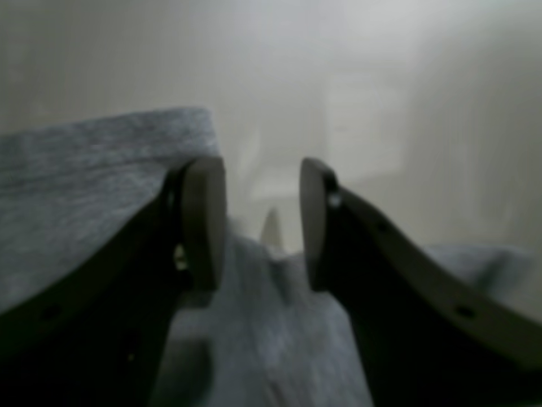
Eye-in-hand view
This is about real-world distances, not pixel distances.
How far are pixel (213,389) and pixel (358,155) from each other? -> The vector from pixel (213,389) to pixel (358,155) has a length of 12.6 cm.
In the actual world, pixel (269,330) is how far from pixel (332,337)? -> Measured point to point, pixel (269,330) and pixel (332,337) are 3.0 cm apart.
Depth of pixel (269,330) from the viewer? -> Relative to the camera, pixel (269,330) sits at a depth of 14.1 cm.
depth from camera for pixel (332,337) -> Looking through the camera, pixel (332,337) is about 14.5 cm away.
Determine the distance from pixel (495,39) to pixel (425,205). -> The vector from pixel (495,39) to pixel (425,205) has a length of 8.8 cm.
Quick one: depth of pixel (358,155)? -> The range from the camera to pixel (358,155) is 14.4 cm.
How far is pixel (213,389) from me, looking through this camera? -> Seen from the camera, pixel (213,389) lies at a depth of 14.1 cm.
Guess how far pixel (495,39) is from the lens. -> Measured from the camera, pixel (495,39) is 15.2 cm away.
